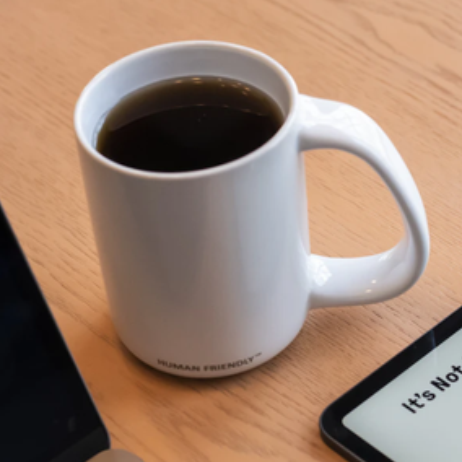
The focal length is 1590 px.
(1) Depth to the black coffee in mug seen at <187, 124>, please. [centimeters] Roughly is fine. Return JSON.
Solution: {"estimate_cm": 55}
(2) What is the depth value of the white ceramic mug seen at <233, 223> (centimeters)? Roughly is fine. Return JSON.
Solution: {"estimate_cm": 53}
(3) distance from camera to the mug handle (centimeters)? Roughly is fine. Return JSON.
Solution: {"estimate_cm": 55}
